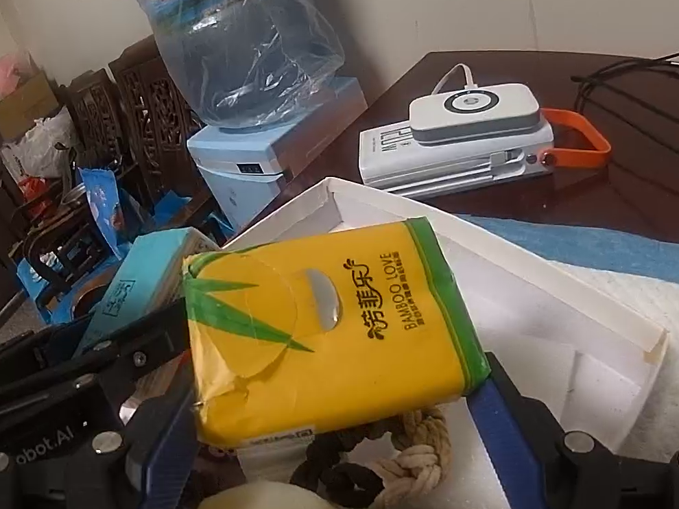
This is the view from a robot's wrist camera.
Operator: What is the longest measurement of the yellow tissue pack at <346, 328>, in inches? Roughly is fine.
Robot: ~3 inches
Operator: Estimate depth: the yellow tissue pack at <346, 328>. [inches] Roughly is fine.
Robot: ~4 inches
